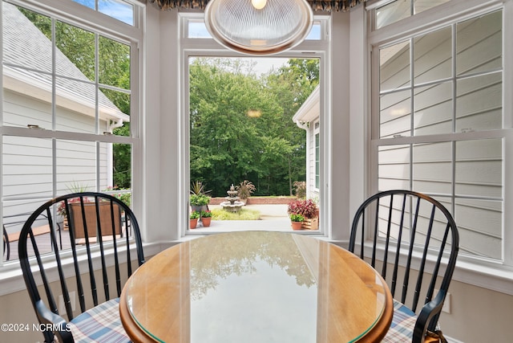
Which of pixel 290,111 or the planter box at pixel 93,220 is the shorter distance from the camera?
The planter box at pixel 93,220.
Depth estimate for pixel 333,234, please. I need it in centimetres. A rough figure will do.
446 centimeters.
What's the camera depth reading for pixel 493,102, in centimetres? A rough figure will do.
366 centimeters.
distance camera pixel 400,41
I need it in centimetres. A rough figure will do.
416 centimeters.
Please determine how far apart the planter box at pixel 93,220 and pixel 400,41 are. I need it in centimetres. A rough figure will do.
488 centimeters.
